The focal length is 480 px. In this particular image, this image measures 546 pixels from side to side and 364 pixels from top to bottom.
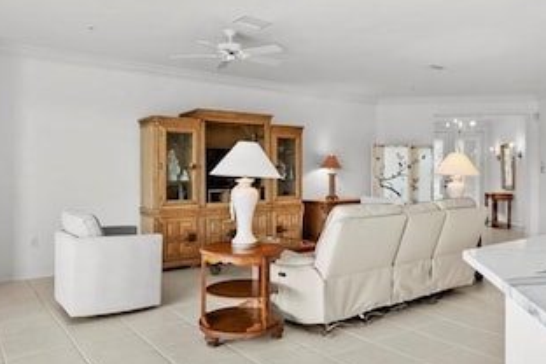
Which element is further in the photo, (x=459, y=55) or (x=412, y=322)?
(x=459, y=55)

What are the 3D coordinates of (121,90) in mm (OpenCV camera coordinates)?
(-1812, -1106, 5836)

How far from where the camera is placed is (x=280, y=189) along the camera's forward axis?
22.1ft

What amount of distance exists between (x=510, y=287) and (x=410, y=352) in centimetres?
193

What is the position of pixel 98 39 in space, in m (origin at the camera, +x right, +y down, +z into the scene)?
(-1.74, -1.44, 4.89)

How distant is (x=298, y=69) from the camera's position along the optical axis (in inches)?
240

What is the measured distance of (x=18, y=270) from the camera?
521 centimetres

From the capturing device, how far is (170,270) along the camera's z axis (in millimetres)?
5678

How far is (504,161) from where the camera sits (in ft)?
34.1

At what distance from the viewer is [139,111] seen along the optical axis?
5.97 meters

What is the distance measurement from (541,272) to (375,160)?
6813 millimetres

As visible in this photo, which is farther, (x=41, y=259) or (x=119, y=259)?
(x=41, y=259)

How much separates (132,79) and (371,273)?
389 cm

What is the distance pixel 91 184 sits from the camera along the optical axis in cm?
565

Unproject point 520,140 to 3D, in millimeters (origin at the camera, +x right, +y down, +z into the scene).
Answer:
(5214, -864, 9883)

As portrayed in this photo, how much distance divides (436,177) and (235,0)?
587cm

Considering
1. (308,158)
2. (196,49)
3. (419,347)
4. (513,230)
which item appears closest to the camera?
(419,347)

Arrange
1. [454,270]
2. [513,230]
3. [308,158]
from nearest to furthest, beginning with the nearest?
[454,270] < [308,158] < [513,230]

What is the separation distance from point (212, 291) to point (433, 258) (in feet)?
6.48

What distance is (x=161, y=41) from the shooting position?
4922 mm

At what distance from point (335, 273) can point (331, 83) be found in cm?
416

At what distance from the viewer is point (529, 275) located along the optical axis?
55.8 inches
